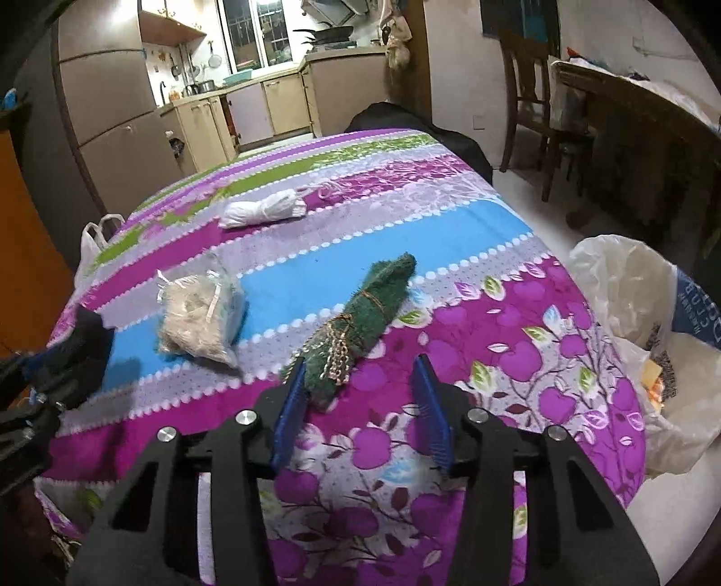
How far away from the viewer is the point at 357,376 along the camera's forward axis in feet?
0.433

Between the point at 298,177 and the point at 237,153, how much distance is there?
2.790 m

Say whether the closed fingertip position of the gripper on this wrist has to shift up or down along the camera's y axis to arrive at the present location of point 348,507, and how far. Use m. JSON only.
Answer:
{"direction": "down", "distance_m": 0.050}

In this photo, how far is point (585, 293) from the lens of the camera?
0.152 metres

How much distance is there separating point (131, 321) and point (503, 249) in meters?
0.312

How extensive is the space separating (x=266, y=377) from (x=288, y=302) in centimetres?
5.2

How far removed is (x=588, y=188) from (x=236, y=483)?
1.889 m

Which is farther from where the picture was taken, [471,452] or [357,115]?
[357,115]

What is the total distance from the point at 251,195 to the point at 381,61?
1.494 meters

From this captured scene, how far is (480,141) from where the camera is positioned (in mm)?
1353

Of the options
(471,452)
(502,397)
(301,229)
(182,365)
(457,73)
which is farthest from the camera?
(457,73)

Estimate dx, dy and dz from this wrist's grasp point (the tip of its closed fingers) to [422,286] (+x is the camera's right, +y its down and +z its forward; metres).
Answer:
(0.035, -0.043, 0.038)

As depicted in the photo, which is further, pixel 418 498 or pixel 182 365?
pixel 182 365

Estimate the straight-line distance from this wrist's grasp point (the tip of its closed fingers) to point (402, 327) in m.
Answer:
0.034

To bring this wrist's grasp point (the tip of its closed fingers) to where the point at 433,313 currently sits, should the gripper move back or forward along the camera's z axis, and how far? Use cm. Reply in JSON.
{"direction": "forward", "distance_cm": 2.3}

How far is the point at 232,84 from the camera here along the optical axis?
208.2 centimetres

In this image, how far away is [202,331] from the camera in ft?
0.432

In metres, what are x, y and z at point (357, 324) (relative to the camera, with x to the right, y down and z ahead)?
(-0.003, 0.013, 0.134)

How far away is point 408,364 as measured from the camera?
133 mm

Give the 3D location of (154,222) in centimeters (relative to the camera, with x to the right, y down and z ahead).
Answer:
(-31.1, -11.0, 31.3)

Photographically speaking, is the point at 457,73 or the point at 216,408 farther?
the point at 457,73

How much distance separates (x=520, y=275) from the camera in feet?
0.533

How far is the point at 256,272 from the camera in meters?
0.196

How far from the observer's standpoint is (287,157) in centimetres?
37.8

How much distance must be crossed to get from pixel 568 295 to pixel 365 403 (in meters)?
0.145

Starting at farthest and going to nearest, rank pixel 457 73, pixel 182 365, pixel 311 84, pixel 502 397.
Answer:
pixel 311 84
pixel 457 73
pixel 182 365
pixel 502 397

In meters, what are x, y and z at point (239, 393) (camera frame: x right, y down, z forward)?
(-0.066, 0.052, 0.131)
